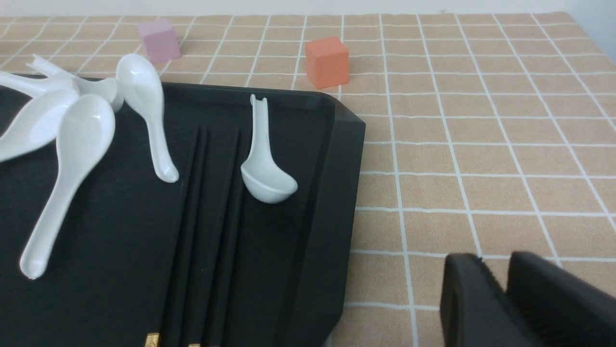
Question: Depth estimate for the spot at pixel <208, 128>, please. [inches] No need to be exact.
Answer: 15 in

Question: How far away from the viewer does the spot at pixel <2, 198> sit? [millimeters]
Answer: 333 mm

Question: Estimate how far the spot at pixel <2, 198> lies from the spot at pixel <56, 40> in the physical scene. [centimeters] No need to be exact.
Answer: 28 cm

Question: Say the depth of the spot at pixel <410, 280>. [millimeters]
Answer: 272 mm

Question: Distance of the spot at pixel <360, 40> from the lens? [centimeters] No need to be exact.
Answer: 51 cm

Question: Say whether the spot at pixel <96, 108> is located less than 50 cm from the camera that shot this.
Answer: yep

